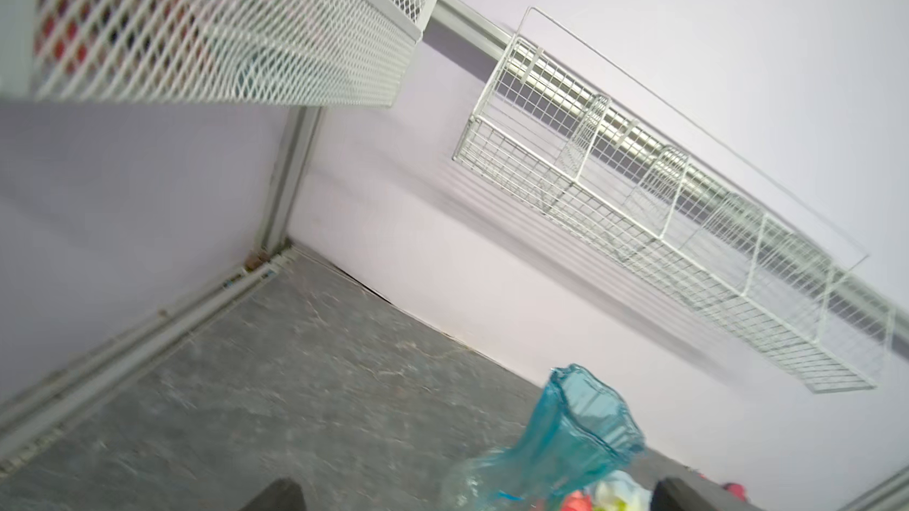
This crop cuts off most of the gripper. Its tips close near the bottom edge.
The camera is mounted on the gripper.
[INFO] the teal-blue vase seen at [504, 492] forward separation from the jaw tips along the gripper's axis: 139mm
[INFO] the teal-blue vase sideways distance from gripper: 28mm to the right
